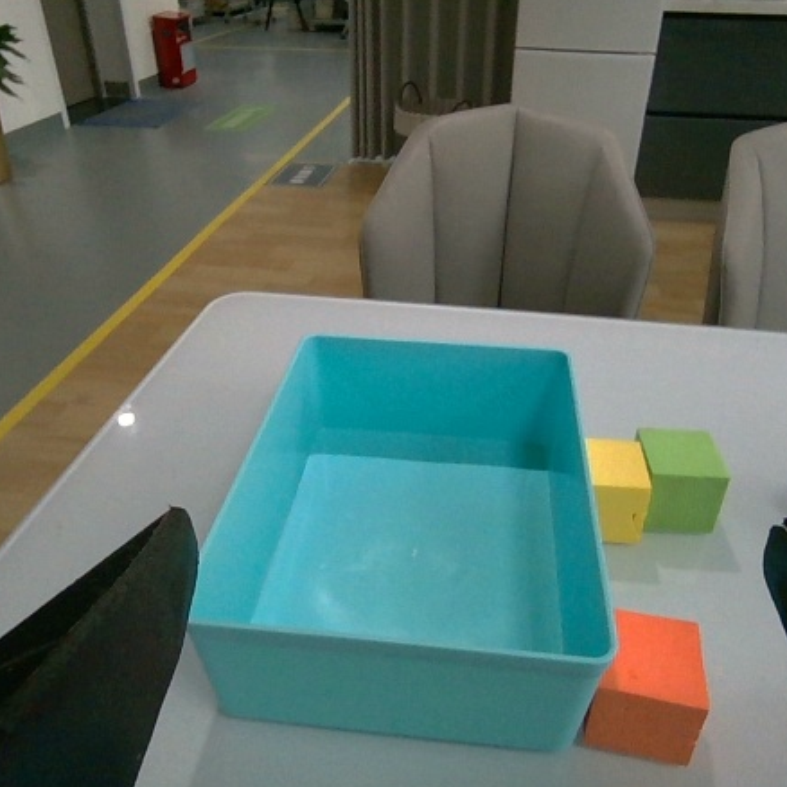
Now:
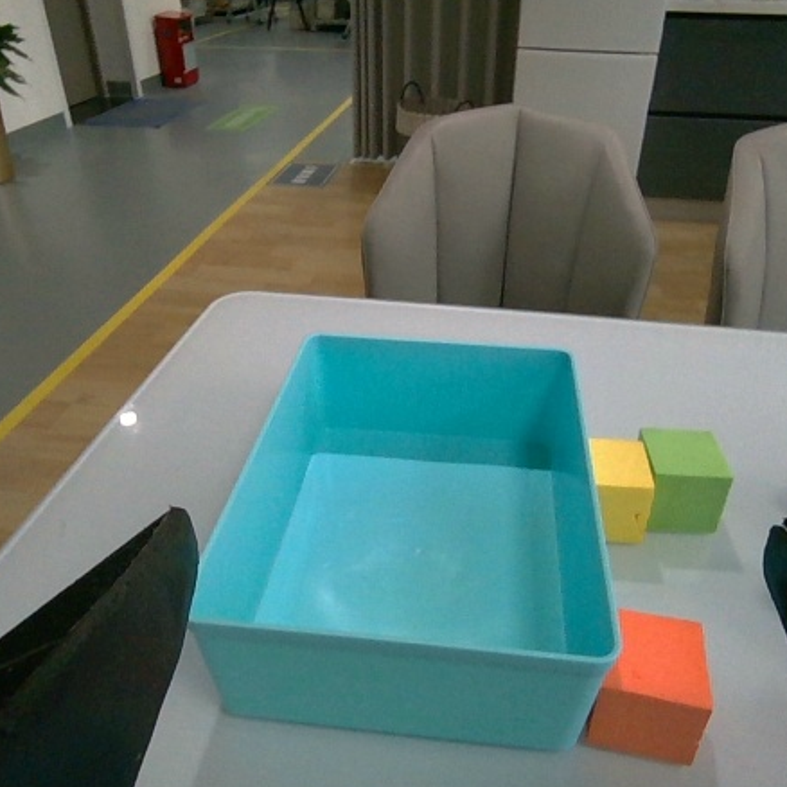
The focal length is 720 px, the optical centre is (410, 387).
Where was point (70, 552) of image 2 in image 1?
[67, 553]
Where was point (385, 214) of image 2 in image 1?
[383, 214]
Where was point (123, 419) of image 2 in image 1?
[120, 420]
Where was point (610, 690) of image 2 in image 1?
[606, 691]
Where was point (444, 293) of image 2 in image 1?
[442, 293]
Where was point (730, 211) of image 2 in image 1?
[727, 211]
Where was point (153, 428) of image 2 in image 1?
[151, 428]
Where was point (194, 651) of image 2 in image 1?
[191, 652]
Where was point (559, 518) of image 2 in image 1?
[556, 518]
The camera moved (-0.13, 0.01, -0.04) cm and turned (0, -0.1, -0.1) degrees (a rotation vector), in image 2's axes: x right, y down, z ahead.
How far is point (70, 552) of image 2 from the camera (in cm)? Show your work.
Match in image 1: (67, 553)
Lens distortion: small
Without the rotation = (67, 553) rotated by (0, 0.1, 0.1) degrees = (68, 552)
Shift in x = 68 - 70 = -2 px, too small to triangulate
Depth by eye ~ 57.1 cm
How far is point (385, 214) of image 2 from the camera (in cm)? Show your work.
Match in image 1: (383, 214)
Lens distortion: small
Without the rotation = (383, 214) rotated by (0, 0.1, 0.1) degrees = (385, 214)
Shift in x = 385 - 385 = 0 px, too small to triangulate
Depth by eye ~ 100.0 cm
